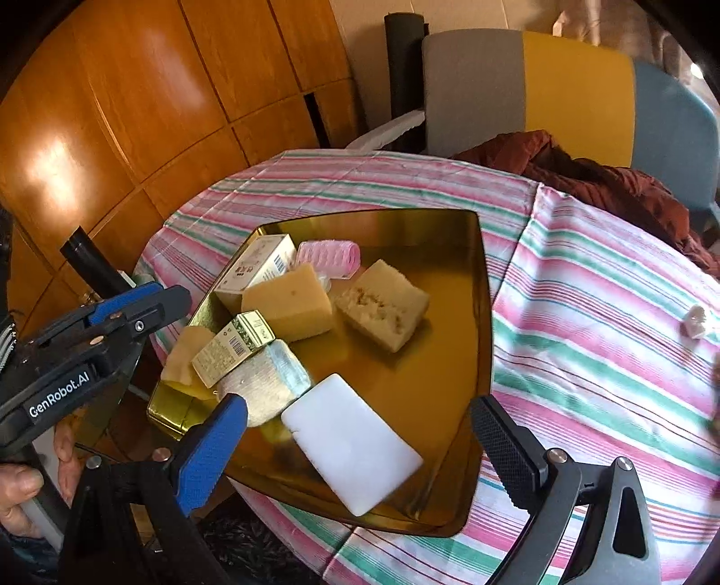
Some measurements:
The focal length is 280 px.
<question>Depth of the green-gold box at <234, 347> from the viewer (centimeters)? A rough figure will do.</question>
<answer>20 centimeters</answer>
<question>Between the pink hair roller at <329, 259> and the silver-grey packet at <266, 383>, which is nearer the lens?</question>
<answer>the silver-grey packet</answer>
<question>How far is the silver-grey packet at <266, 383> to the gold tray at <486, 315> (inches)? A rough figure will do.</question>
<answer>7 inches</answer>
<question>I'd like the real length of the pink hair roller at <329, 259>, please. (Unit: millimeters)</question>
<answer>74 millimeters</answer>
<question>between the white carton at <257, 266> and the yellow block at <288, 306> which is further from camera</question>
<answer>the white carton</answer>
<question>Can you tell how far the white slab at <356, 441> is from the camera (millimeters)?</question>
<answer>169 millimeters</answer>
